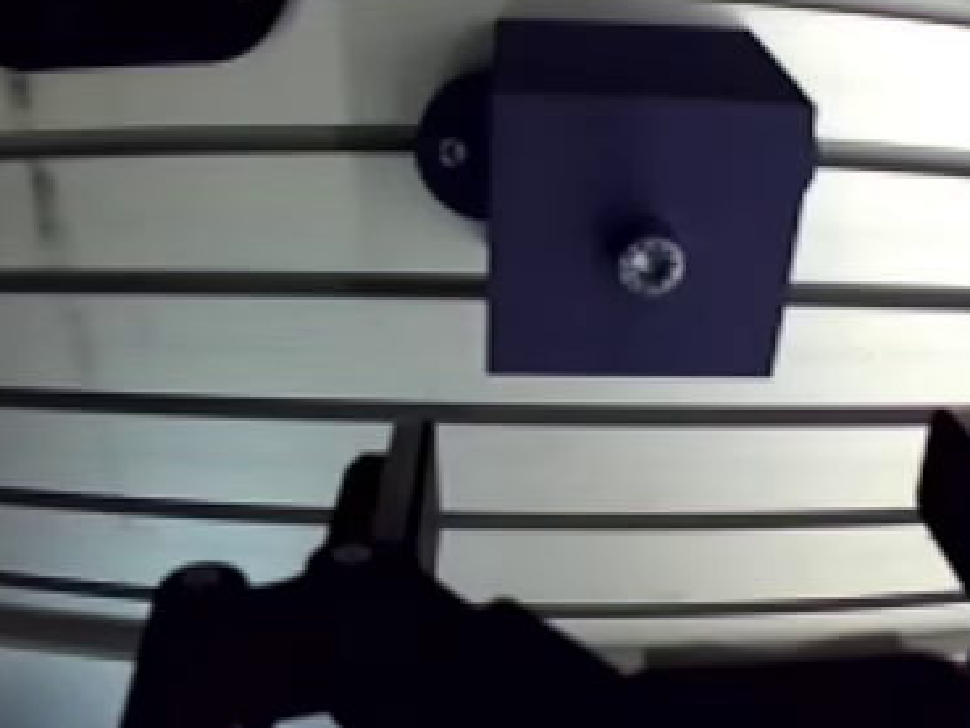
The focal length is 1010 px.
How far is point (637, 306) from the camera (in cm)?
24.5
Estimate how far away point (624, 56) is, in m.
0.246
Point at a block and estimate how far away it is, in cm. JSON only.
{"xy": [569, 190], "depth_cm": 22.9}
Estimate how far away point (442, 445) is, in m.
0.357
